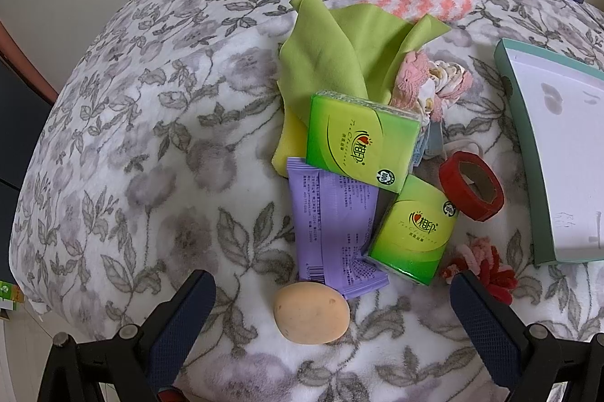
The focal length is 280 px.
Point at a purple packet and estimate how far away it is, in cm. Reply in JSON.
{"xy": [333, 207], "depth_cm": 17.0}
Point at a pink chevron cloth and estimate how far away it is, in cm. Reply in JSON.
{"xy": [444, 2], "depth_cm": 17.5}
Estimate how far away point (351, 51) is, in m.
0.17
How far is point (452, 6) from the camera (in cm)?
17.5
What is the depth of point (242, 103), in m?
0.25
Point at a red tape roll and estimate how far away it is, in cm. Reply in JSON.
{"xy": [479, 203], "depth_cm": 16.5}
